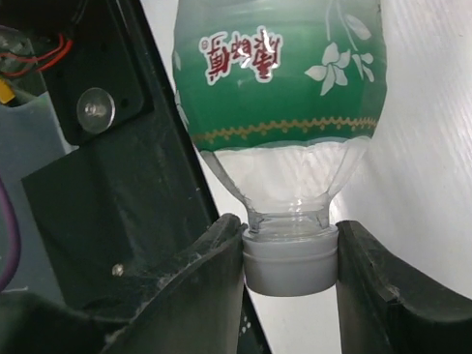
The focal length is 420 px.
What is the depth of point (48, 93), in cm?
28.9
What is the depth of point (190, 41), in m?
0.107
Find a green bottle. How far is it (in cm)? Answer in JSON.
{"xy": [279, 54], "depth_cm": 10.3}
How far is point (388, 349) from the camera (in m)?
0.062
